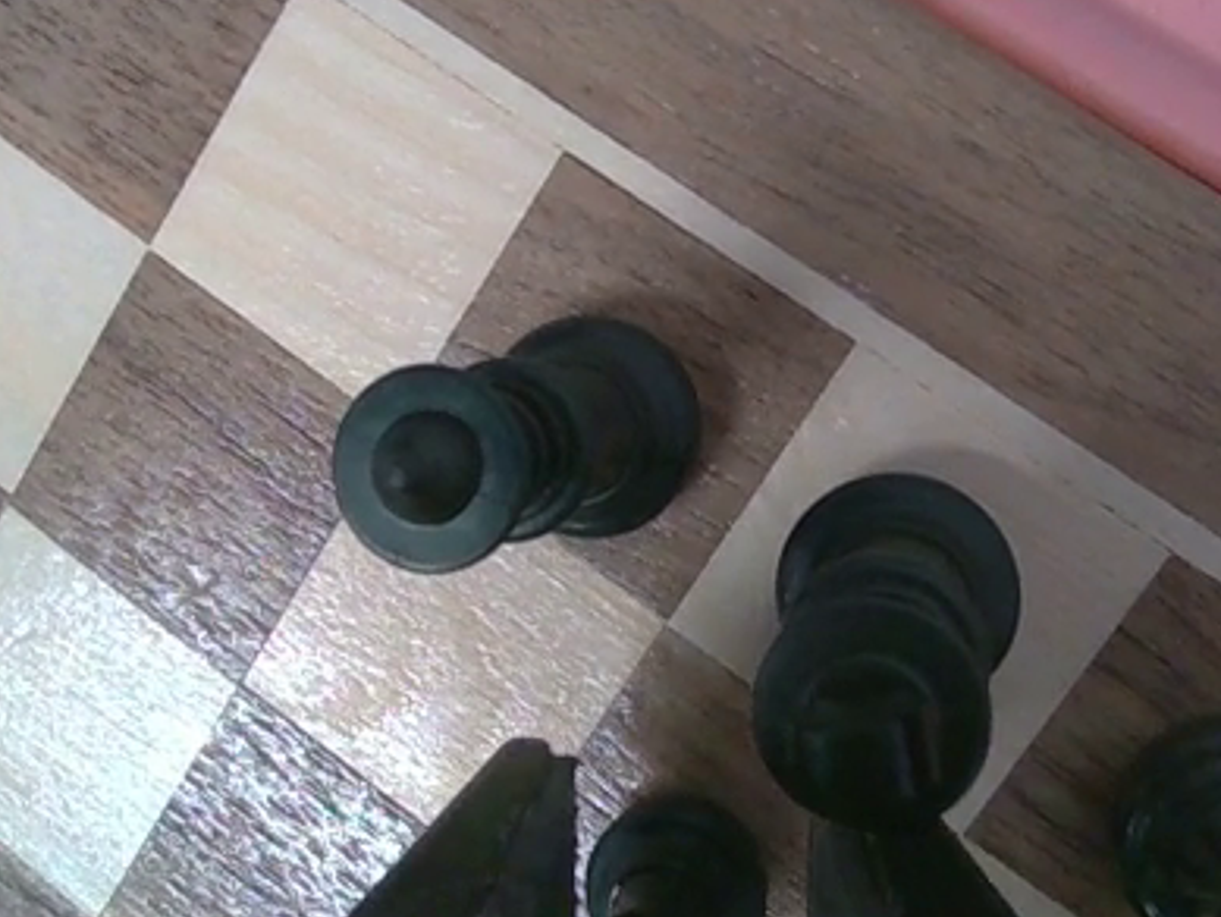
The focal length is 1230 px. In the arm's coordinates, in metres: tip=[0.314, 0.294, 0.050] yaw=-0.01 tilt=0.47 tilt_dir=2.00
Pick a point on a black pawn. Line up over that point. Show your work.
Black pawn: pixel (663, 899)
Going straight down, the gripper lands at: (733, 762)
Error right in the image ≈ -0.004 m
Error up in the image ≈ -0.008 m
Image right, in the arm's axes = (cos(yaw), sin(yaw)) = (cos(-0.01), sin(-0.01)) = (1.000, -0.010)
Image up, in the arm's axes = (-sin(yaw), cos(yaw)) = (0.010, 1.000)
Move = error right × image right + error up × image up = -0.004 × (1.000, -0.010) + (-0.008) × (0.010, 1.000) = (-0.004, -0.008) m
New position = tip + move = (0.314, 0.294) + (-0.004, -0.008) = (0.310, 0.286) m
Length of the move = √((-0.004)² + (-0.008)²) = 0.009 m
Already lined up (within 0.02 m)? 0.009 < 0.02, so yes
